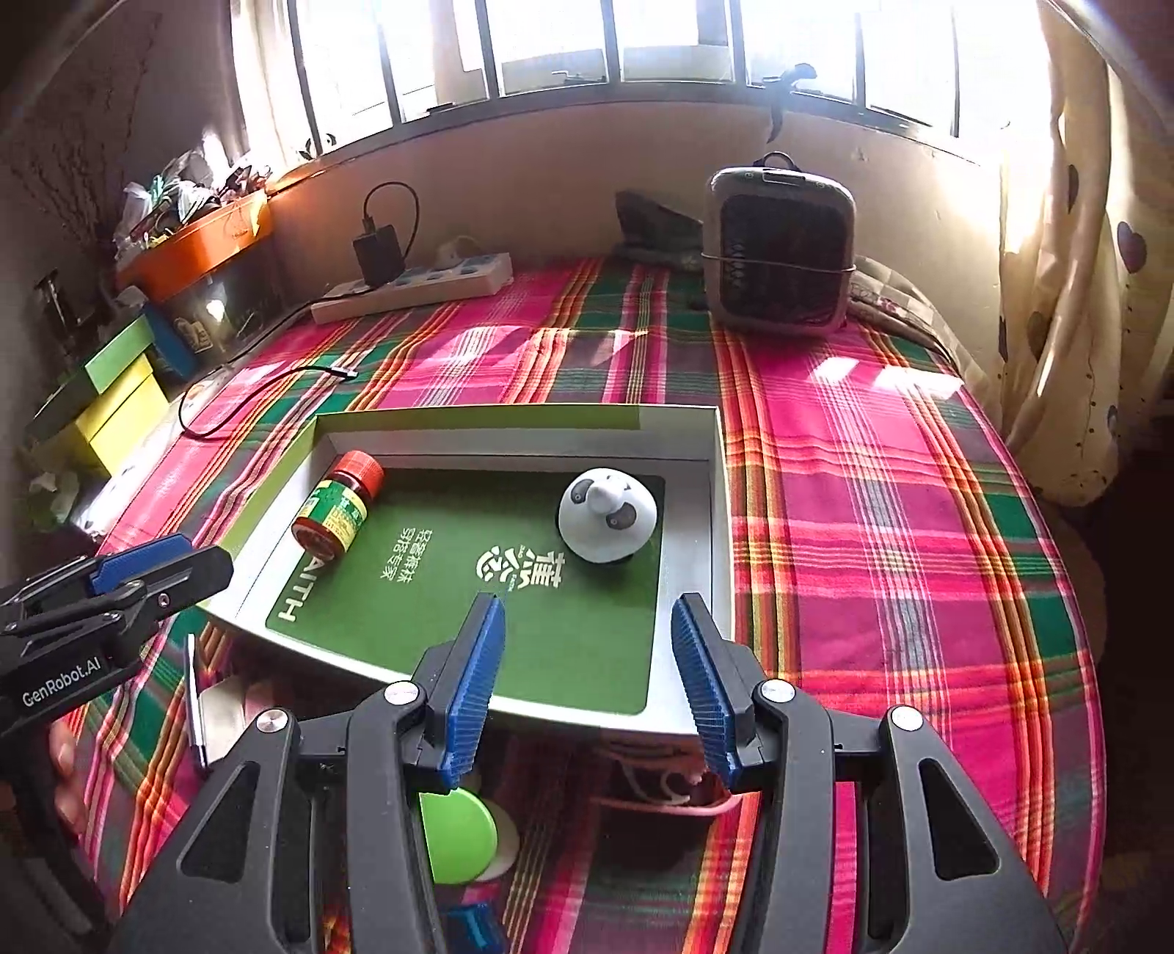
Query: A rope from the camera is just long enough to reach the white panda-face dome. Would it reach the green round lid too?
Result: Yes.
Query: If some code reports x(the white panda-face dome) > x(the brown pill bottle at (338, 507)) for this photo, which way across the image, right or left, does its x-axis run?
Result: Right.
Query: Between the claim that the brown pill bottle at (338, 507) is further left than the white panda-face dome and the claim that the white panda-face dome is further left than the brown pill bottle at (338, 507), which is correct, the second claim or the first claim?
Result: The first claim.
